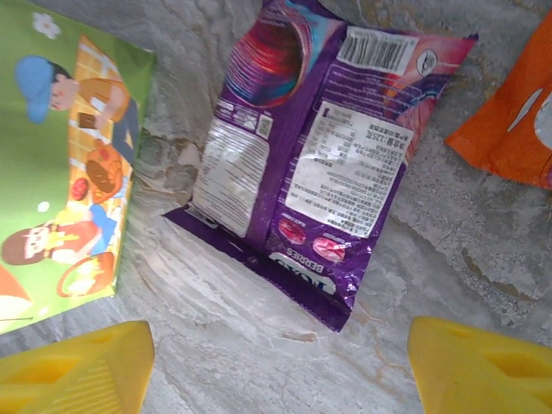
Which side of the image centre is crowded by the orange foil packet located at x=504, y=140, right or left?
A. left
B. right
B
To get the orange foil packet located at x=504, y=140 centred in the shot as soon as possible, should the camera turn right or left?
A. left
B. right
B
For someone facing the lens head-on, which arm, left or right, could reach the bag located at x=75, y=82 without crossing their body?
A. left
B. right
B
